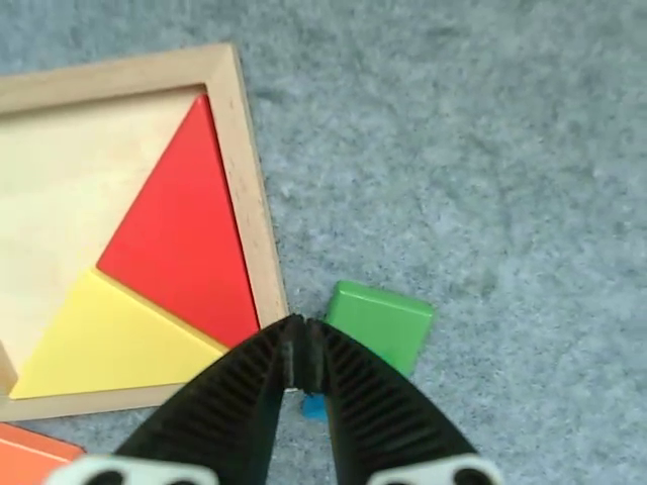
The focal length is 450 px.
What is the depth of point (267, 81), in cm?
13.9
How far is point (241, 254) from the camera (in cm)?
15.0
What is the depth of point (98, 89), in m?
0.132
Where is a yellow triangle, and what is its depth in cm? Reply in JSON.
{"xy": [108, 341], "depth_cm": 16.3}
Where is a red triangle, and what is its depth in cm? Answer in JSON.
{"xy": [174, 250], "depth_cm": 15.0}
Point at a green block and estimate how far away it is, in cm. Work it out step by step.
Position in the image: (389, 322)
Edge pixels: (329, 302), (423, 342)
Span in pixels = √((423 - 329)² + (342 - 302)²) = 102 px
Real span ≈ 3.6 cm
Depth = focal length · real span / span in pixels = 450 · 3.6 / 102 = 15.9 cm
